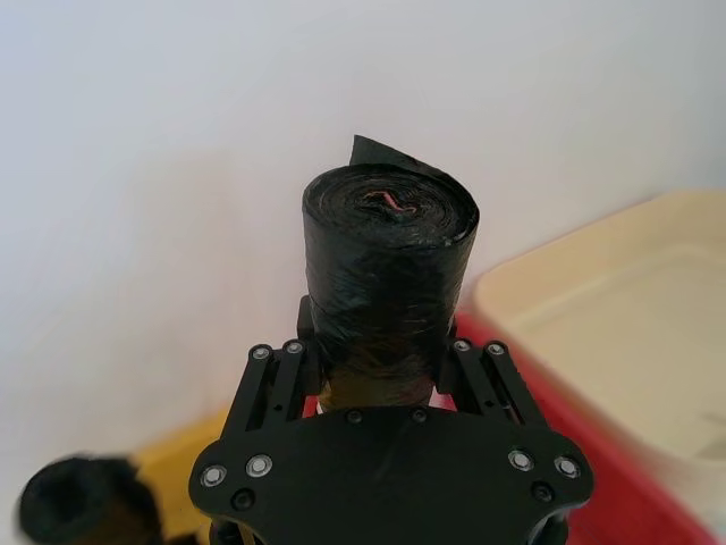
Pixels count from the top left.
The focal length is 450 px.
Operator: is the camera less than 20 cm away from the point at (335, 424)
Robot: yes
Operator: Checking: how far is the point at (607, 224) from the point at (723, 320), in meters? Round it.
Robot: I'd say 0.16 m.
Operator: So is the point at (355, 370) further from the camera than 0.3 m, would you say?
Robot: no
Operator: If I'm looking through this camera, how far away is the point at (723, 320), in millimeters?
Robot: Depth: 482 mm.
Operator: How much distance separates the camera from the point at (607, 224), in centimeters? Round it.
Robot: Around 53 cm.
